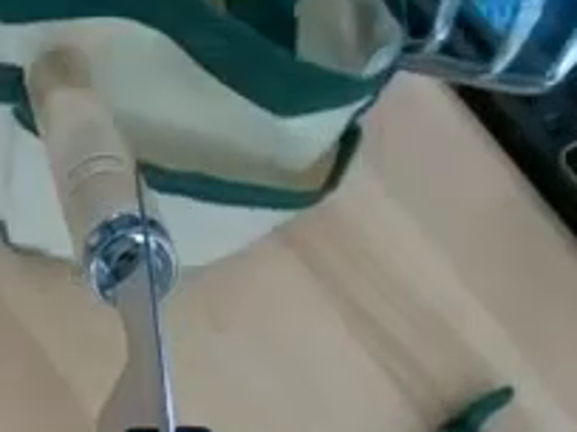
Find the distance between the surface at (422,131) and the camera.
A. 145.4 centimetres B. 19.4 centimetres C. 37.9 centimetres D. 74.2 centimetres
C. 37.9 centimetres
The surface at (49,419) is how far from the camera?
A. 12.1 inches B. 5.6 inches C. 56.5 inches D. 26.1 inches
A. 12.1 inches
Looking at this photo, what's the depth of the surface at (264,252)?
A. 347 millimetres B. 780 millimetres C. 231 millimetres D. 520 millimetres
A. 347 millimetres
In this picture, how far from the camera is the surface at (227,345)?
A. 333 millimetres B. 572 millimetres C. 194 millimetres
A. 333 millimetres
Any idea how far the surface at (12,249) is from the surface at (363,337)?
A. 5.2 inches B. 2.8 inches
A. 5.2 inches
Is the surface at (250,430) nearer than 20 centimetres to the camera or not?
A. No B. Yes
A. No
